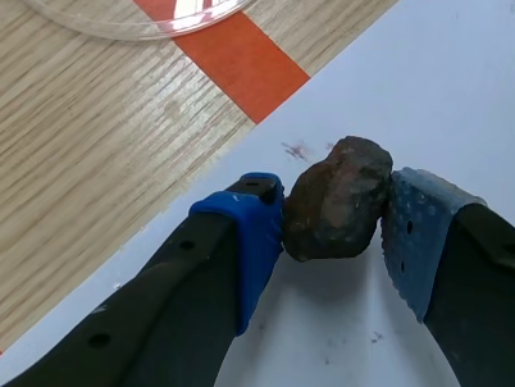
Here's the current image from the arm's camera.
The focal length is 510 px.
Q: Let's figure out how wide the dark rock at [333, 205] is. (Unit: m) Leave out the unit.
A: 0.021
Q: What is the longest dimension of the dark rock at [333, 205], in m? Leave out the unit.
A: 0.030
